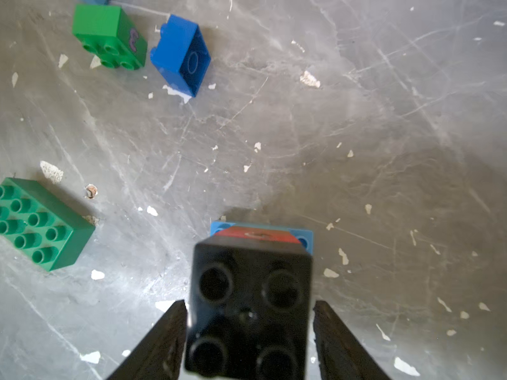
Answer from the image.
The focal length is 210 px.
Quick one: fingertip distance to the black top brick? ~2.4 cm
